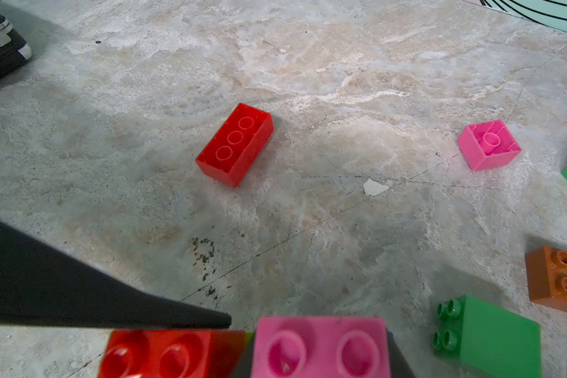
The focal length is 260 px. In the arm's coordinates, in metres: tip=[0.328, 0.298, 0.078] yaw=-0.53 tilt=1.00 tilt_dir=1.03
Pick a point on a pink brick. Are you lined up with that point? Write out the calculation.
Pink brick: pixel (321, 367)
Going straight down, the gripper lands at: (316, 331)
Gap right in the picture ≈ 0.000 m
Gap up in the picture ≈ -0.008 m
Picture right, in the arm's axes = (cos(yaw), sin(yaw)) = (cos(-0.53), sin(-0.53)) = (0.863, -0.506)
Picture up, in the arm's axes = (-sin(yaw), cos(yaw)) = (0.506, 0.863)
Move = gap right × picture right + gap up × picture up = 0.000 × (0.863, -0.506) + (-0.008) × (0.506, 0.863) = (-0.004, -0.007) m
Target = tip + move = (0.328, 0.298) + (-0.004, -0.007) = (0.324, 0.291) m
Distance to move = √((-0.004)² + (-0.007)²) = 0.008 m
Lined up (within 0.02 m)? 0.008 < 0.02, so yes
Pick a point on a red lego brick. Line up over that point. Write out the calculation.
Red lego brick: pixel (163, 370)
Going straight down, the gripper lands at: (316, 331)
Gap right in the picture ≈ -0.042 m
Gap up in the picture ≈ -0.011 m
Picture right, in the arm's axes = (cos(yaw), sin(yaw)) = (cos(-0.53), sin(-0.53)) = (0.863, -0.506)
Picture up, in the arm's axes = (-sin(yaw), cos(yaw)) = (0.506, 0.863)
Move = gap right × picture right + gap up × picture up = -0.042 × (0.863, -0.506) + (-0.011) × (0.506, 0.863) = (-0.042, 0.012) m
Target = tip + move = (0.328, 0.298) + (-0.042, 0.012) = (0.286, 0.310) m
Distance to move = √((-0.042)² + 0.012²) = 0.044 m
Lined up to begin with (within 0.02 m)? 0.044 ≥ 0.02, so no
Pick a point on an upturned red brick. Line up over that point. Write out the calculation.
Upturned red brick: pixel (235, 144)
Going straight down, the gripper lands at: (316, 331)
Gap right in the picture ≈ -0.064 m
Gap up in the picture ≈ 0.123 m
Picture right, in the arm's axes = (cos(yaw), sin(yaw)) = (cos(-0.53), sin(-0.53)) = (0.863, -0.506)
Picture up, in the arm's axes = (-sin(yaw), cos(yaw)) = (0.506, 0.863)
Move = gap right × picture right + gap up × picture up = -0.064 × (0.863, -0.506) + 0.123 × (0.506, 0.863) = (0.007, 0.139) m
Target = tip + move = (0.328, 0.298) + (0.007, 0.139) = (0.335, 0.437) m
Distance to move = √(0.007² + 0.139²) = 0.139 m
Lined up to begin with (within 0.02 m)? 0.139 ≥ 0.02, so no
